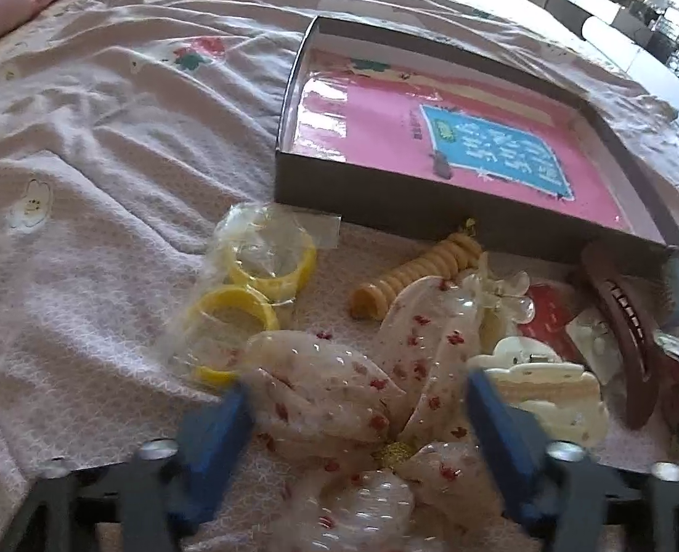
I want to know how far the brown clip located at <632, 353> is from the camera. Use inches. 5.8 inches.
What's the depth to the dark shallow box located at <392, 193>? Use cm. 16.6 centimeters.
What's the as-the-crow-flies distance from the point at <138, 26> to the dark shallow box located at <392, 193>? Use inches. 13.6 inches.
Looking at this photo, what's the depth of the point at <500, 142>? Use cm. 26.6 centimeters.
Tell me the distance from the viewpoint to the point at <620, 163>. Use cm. 27.7 centimeters.
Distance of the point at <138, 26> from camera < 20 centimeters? No.
